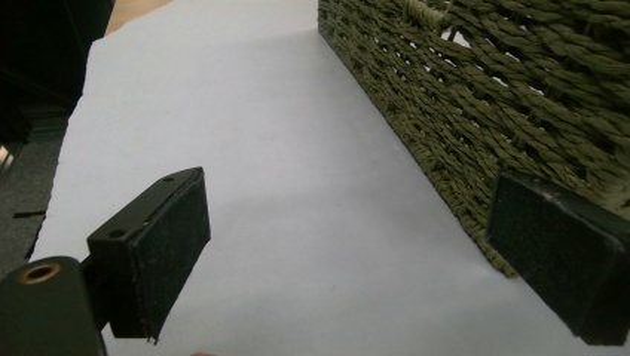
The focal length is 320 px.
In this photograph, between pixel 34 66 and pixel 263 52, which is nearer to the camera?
pixel 263 52

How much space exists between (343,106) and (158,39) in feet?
0.749

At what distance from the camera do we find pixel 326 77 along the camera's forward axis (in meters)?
0.302

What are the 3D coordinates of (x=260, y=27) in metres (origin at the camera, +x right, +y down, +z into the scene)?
(-0.064, -0.178, 0.379)

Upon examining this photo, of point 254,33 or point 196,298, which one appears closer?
point 196,298

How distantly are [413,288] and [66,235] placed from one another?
0.186 meters

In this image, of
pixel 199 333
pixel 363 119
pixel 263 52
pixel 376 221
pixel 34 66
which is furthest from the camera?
pixel 34 66

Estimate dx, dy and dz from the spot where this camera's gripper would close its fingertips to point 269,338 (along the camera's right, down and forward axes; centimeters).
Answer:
(-3.0, 6.3, 2.7)

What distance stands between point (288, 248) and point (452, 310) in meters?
0.086

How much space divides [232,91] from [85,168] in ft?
0.415

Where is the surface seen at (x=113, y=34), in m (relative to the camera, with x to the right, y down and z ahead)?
(-0.222, -0.158, 0.352)

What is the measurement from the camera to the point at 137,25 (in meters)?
0.371

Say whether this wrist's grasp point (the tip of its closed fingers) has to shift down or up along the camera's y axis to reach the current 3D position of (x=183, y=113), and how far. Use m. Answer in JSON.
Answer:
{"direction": "up", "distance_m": 0.059}

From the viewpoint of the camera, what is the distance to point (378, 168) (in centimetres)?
22.0

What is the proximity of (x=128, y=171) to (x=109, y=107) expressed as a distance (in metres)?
0.084

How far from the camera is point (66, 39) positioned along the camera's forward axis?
1050mm

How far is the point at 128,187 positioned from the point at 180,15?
0.294m

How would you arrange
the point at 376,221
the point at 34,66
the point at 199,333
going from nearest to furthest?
the point at 199,333, the point at 376,221, the point at 34,66

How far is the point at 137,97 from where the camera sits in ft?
0.883

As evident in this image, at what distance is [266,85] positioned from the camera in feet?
0.947

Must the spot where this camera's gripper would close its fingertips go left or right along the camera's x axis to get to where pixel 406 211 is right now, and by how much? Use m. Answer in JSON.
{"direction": "right", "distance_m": 0.045}

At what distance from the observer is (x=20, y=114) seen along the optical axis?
130.0 cm

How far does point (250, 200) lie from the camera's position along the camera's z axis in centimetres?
19.5

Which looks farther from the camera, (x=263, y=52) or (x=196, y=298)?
(x=263, y=52)

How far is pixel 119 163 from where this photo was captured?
21.3 cm

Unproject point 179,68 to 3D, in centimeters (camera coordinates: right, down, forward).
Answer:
(-12.9, -10.4, 30.4)

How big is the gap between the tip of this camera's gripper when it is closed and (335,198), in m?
0.086
